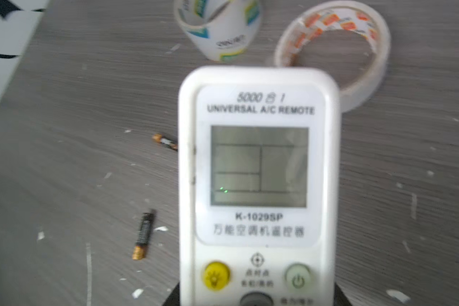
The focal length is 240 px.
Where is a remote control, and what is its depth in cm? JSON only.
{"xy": [258, 118], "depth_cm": 7.0}
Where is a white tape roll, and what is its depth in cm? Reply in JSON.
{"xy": [231, 30], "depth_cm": 24.0}
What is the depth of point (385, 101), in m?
0.196
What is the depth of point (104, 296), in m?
0.254
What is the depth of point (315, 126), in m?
0.070
